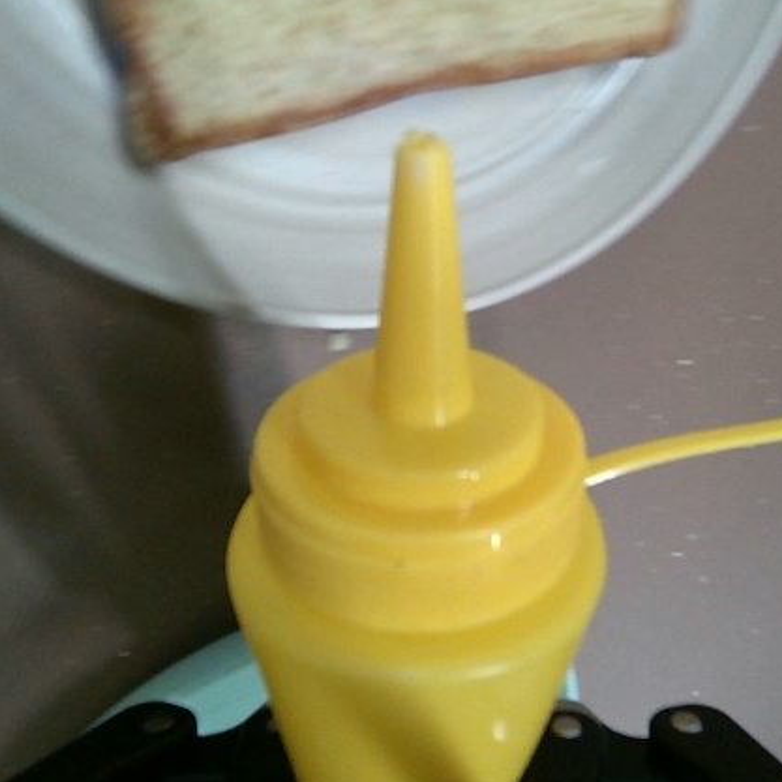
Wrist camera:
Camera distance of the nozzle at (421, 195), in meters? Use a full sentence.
The distance from the camera to the nozzle at (421, 195) is 0.075 meters.
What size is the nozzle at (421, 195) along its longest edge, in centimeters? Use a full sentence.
Judging from the image, the nozzle at (421, 195) is about 3.2 centimeters long.
